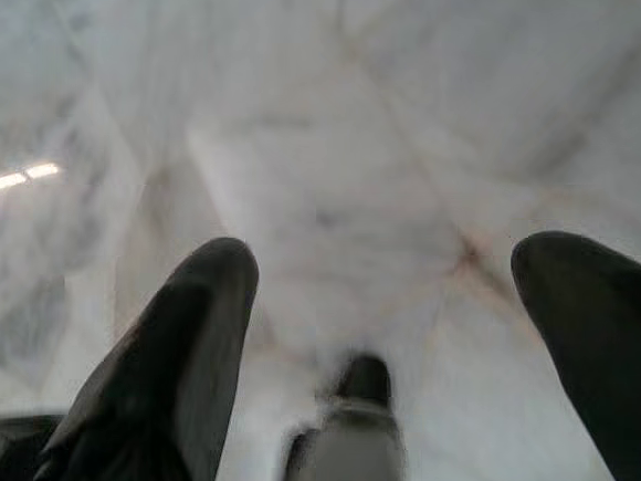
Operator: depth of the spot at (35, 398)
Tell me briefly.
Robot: Roughly 73.4 centimetres from the viewpoint.
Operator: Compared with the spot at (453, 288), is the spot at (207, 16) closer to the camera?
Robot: No
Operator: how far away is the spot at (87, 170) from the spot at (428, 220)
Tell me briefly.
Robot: Somewhere around 59.7 centimetres.
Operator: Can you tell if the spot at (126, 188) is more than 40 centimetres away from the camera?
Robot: Yes
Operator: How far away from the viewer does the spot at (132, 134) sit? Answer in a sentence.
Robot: The depth is 77.6 centimetres.
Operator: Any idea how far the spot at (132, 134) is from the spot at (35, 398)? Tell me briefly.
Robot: Estimated: 47.8 centimetres.
